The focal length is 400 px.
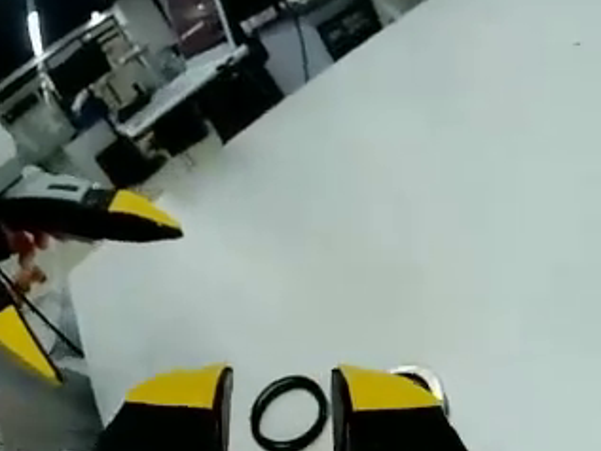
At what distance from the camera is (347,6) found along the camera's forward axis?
1932mm

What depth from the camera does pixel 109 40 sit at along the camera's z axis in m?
3.909

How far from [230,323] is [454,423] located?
7.09 inches

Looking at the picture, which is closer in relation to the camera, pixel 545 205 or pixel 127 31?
pixel 545 205

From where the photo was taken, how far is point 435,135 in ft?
1.178

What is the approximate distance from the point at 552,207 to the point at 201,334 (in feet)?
0.867

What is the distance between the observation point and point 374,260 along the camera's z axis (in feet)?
0.900

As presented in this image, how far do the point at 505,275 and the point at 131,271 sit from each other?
38.4cm

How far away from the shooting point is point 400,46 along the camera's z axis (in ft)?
2.066

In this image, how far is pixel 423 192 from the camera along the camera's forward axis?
0.996 feet

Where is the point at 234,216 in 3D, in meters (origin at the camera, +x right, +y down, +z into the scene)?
(-0.070, -0.008, 0.421)

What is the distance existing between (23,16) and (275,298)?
4607mm

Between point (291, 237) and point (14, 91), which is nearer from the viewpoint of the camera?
point (291, 237)

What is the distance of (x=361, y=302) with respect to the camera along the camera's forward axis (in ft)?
0.820

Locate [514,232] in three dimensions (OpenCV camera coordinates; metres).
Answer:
(0.135, 0.008, 0.228)

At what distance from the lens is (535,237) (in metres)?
0.215

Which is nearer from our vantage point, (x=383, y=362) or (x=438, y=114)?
(x=383, y=362)
